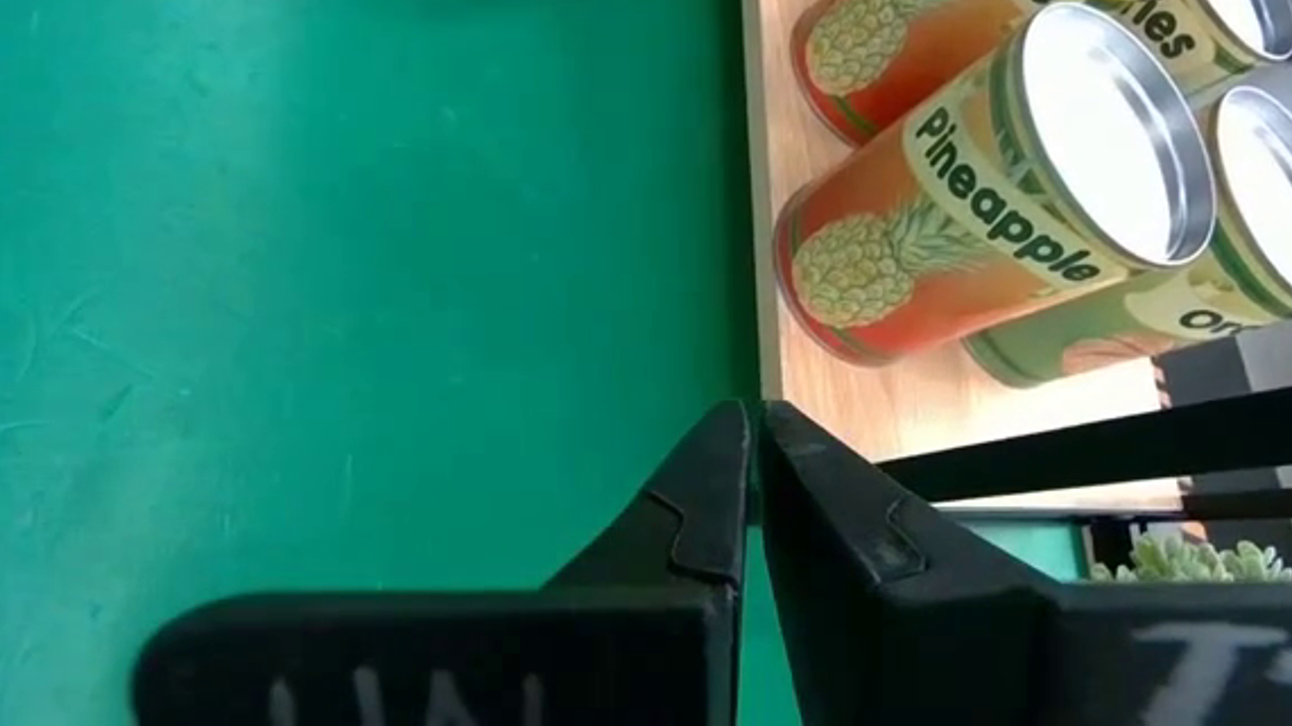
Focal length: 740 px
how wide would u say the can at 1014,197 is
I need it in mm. The breadth of the can at 1014,197 is about 58mm.
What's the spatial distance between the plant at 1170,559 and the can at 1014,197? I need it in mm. Taking depth into account, the plant at 1170,559 and the can at 1014,197 are 148mm apart.
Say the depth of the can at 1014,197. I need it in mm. Looking through the camera, the can at 1014,197 is about 160mm away.
